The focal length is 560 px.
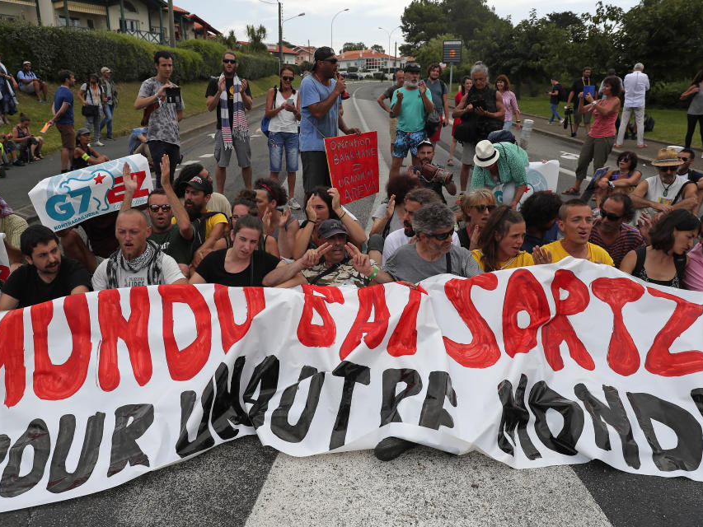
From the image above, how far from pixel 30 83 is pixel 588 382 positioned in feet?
66.6

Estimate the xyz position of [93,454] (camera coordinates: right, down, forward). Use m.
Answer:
(-1.39, 1.03, 2.97)

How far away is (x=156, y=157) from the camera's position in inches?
309

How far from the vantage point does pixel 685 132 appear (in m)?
17.7

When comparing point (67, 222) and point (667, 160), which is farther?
point (667, 160)

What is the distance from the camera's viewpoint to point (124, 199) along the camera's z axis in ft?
16.1

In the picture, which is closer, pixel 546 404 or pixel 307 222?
pixel 546 404

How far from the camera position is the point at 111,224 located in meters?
5.52

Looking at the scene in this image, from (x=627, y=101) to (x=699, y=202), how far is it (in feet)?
28.9

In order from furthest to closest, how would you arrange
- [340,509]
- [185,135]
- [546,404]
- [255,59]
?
[255,59], [185,135], [546,404], [340,509]

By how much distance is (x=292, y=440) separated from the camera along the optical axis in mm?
3153

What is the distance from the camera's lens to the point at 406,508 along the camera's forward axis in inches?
108

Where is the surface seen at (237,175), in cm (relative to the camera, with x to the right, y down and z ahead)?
(-228, -176, 1113)

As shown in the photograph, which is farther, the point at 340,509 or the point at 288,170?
the point at 288,170

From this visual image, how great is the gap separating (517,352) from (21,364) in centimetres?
309

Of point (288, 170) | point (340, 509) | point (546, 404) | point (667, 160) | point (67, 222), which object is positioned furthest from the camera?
point (288, 170)

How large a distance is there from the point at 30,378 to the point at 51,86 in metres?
21.0

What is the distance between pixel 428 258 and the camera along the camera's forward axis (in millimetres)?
4121

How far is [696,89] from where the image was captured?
12.7 meters

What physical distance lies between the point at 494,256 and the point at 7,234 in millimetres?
4259

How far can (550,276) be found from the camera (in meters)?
3.84

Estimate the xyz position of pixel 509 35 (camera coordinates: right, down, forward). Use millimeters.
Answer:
(10757, -15507, 38213)

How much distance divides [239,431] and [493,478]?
144 centimetres
